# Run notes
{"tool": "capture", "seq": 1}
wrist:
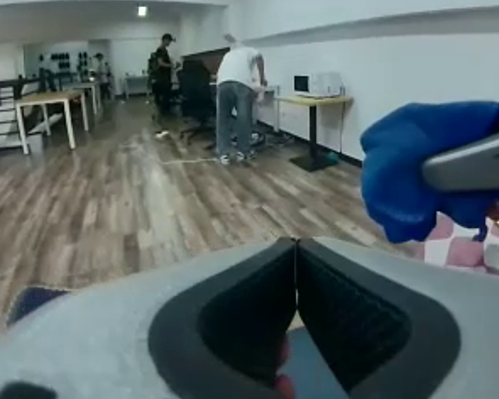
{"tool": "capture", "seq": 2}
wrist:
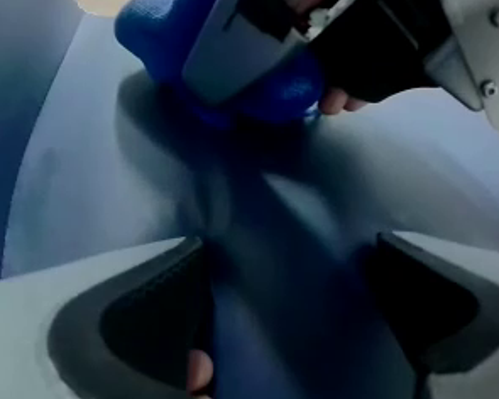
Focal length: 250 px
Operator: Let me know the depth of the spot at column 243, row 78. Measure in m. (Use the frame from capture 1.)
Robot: 2.29 m or so.
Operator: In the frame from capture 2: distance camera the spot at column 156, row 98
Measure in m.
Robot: Looks like 0.15 m.
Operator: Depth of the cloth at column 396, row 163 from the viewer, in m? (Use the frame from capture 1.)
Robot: 0.17 m, roughly.
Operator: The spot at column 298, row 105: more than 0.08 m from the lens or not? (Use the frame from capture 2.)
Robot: Yes
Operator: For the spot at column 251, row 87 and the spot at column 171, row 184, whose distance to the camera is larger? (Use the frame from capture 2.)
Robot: My answer is the spot at column 171, row 184.
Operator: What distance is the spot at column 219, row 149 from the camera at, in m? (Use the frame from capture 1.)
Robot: Its depth is about 2.78 m.
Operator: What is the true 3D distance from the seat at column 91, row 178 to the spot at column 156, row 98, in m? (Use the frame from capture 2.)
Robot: Around 0.07 m.
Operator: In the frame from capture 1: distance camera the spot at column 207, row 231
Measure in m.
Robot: About 1.76 m.
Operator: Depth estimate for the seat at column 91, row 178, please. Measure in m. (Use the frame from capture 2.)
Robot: About 0.12 m from the camera.
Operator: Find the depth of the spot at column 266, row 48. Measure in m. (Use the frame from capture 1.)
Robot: Roughly 3.35 m from the viewpoint.
